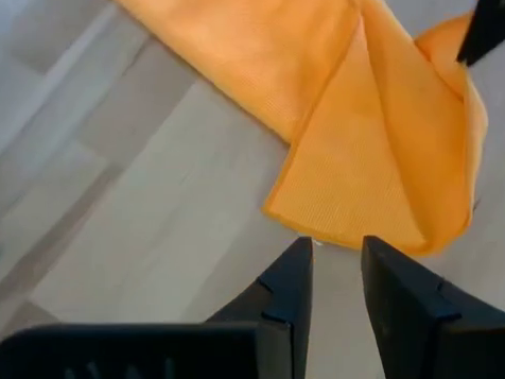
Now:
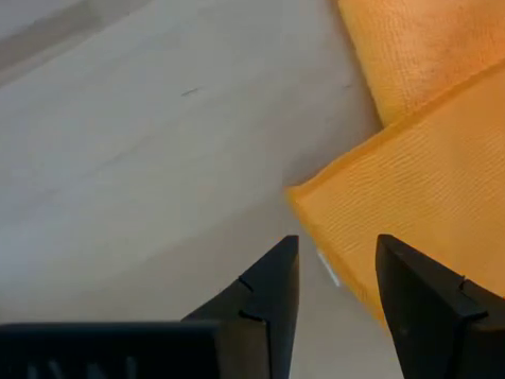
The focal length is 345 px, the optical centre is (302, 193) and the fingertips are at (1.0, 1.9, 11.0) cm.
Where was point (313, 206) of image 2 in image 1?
[278, 206]
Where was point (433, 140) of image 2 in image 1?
[318, 136]
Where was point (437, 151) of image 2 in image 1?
[323, 140]
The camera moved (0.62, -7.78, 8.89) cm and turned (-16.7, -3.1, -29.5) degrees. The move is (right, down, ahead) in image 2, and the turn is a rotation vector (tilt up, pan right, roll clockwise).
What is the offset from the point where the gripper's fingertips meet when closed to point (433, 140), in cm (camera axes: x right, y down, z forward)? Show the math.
In image 1: (318, 136)
Lens distortion: small
Corrected for the turn = (318, 136) rotated by (16.7, 3.1, 29.5) degrees = (394, 51)
Parallax in y = 51 - 140 = -89 px
Pixels from centre = 51 - 193 = -142 px
Depth = (focal length × move down - pixels from centre × move ahead) / parallax = (345 × (-7.78) - (-142) × 8.89) / (-89) = (-2684.1 - (-1262.38)) / (-89) = -1421.72 / (-89) = 16.0 cm
Right of the camera = (x - centre x) × depth / focal length = (433 - 302) × 16.0 / 345 = 6.1 cm
Down from the camera = (y - centre y) × depth / focal length = (140 - 193) × 16.0 / 345 = -2.5 cm
Offset = (right, down, depth) - fingertips = (6.1, -2.5, 16.0) - (1.0, 1.9, 11.0) = (5.1, -4.4, 5.0) cm
Would closing now pinch that exact spot? no
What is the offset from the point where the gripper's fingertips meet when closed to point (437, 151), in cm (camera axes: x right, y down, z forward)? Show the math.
In image 1: (323, 140)
Lens distortion: small
Corrected for the turn = (323, 140) rotated by (16.7, 3.1, 29.5) degrees = (396, 58)
Parallax in y = 58 - 151 = -93 px
Pixels from centre = 58 - 193 = -135 px
Depth = (focal length × move down - pixels from centre × move ahead) / parallax = (345 × (-7.78) - (-135) × 8.89) / (-93) = (-2684.1 - (-1200.15)) / (-93) = -1483.95 / (-93) = 16.0 cm
Right of the camera = (x - centre x) × depth / focal length = (437 - 302) × 16.0 / 345 = 6.3 cm
Down from the camera = (y - centre y) × depth / focal length = (151 - 193) × 16.0 / 345 = -1.9 cm
Offset = (right, down, depth) - fingertips = (6.3, -1.9, 16.0) - (1.0, 1.9, 11.0) = (5.3, -3.8, 5.0) cm
Would closing now pinch that exact spot? no
